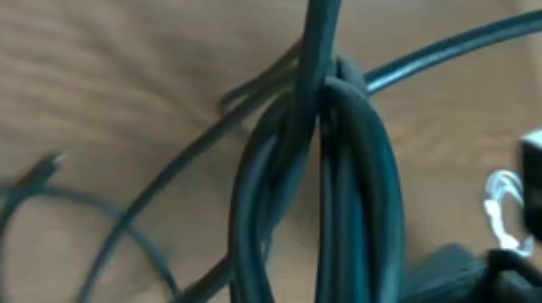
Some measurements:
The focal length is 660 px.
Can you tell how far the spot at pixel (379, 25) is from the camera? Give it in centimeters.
approximately 68.4 cm
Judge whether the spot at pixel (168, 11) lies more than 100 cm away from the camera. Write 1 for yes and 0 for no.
0
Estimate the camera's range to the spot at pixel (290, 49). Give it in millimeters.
approximately 557 mm
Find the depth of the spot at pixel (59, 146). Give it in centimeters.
approximately 37.8 cm
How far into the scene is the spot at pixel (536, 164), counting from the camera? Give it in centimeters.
approximately 20.6 cm
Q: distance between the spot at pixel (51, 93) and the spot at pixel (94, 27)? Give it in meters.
approximately 0.057 m
